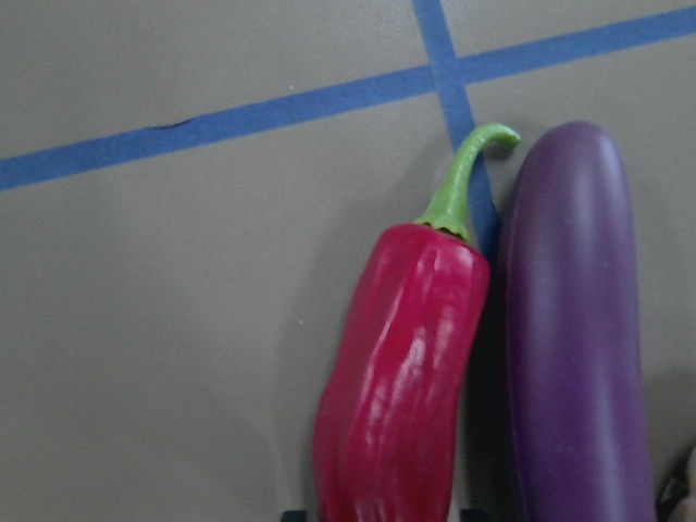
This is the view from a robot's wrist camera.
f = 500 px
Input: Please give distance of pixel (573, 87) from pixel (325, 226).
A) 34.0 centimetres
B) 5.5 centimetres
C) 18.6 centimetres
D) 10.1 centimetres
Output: D)
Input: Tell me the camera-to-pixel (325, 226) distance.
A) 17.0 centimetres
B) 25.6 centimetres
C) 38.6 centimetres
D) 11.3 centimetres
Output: A)
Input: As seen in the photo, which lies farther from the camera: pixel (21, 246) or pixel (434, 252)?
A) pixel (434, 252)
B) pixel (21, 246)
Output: B)
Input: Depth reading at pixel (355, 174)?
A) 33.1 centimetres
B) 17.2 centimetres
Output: B)
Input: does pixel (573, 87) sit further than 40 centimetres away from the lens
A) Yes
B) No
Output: B)
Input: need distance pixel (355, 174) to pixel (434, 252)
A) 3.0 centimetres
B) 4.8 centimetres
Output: B)
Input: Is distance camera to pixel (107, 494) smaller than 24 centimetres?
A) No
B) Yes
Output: B)
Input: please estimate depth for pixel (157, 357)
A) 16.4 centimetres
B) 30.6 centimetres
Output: A)
